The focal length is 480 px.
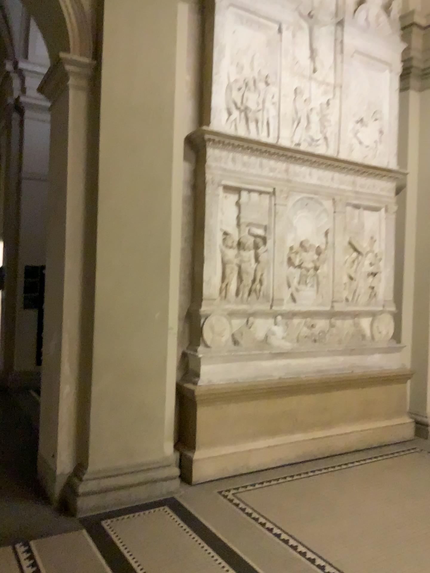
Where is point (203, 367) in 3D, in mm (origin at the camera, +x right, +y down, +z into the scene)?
(-86, 726, 4000)

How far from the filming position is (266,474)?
405 centimetres

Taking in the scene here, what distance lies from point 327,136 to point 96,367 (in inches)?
125

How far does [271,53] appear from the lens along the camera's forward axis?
14.8 feet

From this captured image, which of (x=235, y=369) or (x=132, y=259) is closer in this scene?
(x=132, y=259)

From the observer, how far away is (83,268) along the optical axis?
3521mm

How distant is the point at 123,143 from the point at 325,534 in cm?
300

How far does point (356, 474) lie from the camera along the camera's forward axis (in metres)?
4.15

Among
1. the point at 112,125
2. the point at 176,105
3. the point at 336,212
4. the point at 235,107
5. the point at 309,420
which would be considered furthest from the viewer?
the point at 336,212

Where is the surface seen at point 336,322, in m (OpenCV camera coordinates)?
(1.24, 0.43, 4.88)

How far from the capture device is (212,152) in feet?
13.5

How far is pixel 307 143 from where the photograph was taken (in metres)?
4.66

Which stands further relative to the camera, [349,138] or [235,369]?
[349,138]

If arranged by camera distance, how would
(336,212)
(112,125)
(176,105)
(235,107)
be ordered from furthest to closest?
(336,212)
(235,107)
(176,105)
(112,125)

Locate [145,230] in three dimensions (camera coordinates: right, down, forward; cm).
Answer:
(-52, -38, 362)

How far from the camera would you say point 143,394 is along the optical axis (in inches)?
142

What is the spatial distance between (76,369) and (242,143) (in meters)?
2.37

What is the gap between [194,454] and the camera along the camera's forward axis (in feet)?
12.7

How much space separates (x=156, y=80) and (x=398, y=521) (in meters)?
3.63

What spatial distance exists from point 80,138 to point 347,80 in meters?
2.97

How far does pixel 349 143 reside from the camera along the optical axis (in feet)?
16.3

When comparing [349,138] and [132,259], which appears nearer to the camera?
[132,259]

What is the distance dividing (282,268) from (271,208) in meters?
0.58
